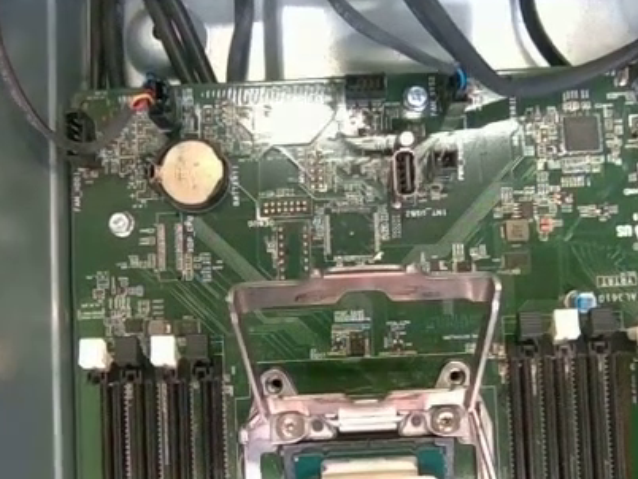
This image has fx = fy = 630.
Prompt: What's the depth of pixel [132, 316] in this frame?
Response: 19.7 cm

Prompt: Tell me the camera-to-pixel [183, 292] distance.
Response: 19.8 cm

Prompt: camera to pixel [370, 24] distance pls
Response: 21.6 cm

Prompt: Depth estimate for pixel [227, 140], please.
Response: 20.4 cm

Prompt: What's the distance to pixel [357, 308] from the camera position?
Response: 19.4 cm

